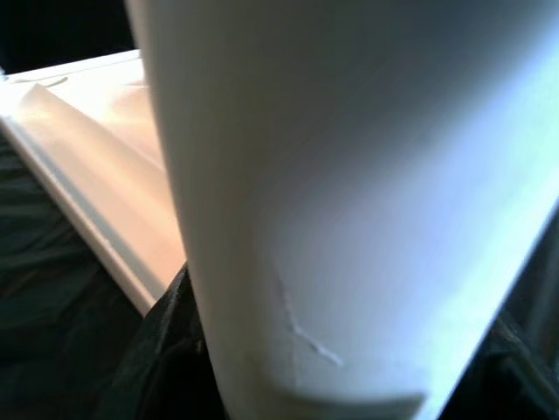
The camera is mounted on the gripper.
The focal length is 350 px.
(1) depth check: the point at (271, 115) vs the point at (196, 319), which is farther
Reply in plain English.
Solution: The point at (196, 319) is the farther one.
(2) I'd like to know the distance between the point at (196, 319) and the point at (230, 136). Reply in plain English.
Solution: approx 4 cm
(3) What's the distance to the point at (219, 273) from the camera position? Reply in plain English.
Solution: Depth: 5 cm.
